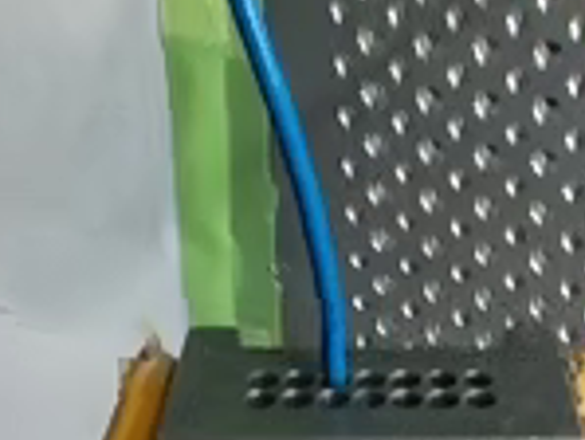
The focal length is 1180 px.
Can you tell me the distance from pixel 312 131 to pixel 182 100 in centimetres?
5.1

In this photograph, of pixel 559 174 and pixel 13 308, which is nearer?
pixel 559 174

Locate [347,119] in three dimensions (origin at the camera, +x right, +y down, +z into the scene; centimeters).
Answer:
(1.9, -3.5, 41.7)

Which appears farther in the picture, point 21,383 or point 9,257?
point 21,383

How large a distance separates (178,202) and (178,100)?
0.045m

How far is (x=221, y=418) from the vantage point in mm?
117

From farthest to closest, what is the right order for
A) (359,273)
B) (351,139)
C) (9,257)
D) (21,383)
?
(21,383) → (9,257) → (359,273) → (351,139)

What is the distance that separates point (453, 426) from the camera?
0.113 m

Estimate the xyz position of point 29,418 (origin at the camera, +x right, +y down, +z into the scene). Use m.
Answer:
(-0.127, 0.096, 0.580)

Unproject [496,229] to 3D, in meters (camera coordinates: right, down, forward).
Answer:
(0.072, 0.003, 0.413)

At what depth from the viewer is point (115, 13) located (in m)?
0.433

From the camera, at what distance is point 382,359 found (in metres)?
0.124

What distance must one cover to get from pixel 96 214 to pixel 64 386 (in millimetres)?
107

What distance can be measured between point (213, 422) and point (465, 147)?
29.7 cm

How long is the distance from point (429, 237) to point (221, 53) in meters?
0.100

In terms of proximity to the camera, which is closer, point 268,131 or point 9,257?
point 268,131

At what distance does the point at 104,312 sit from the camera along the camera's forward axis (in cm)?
51.9

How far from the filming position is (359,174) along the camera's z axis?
426 mm

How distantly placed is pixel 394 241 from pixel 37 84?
154 millimetres

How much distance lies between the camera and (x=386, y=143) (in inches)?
16.28

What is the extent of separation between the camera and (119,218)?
0.486 meters

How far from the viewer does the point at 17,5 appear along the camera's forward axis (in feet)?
1.482

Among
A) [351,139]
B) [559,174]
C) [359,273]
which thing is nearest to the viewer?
[559,174]
